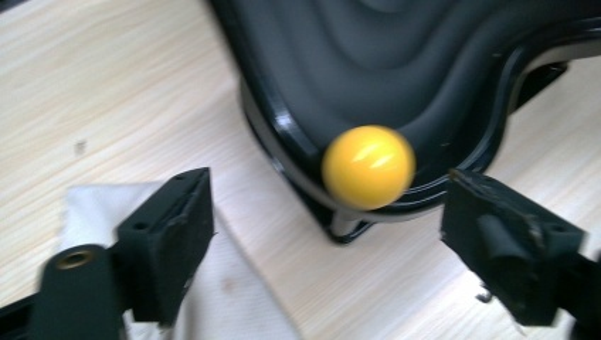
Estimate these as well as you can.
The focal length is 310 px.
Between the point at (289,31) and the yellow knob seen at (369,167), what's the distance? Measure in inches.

3.2

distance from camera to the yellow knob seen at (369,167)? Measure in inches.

4.7

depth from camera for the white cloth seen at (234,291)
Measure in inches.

9.0

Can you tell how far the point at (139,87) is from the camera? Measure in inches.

11.8

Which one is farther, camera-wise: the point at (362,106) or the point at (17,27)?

point at (17,27)

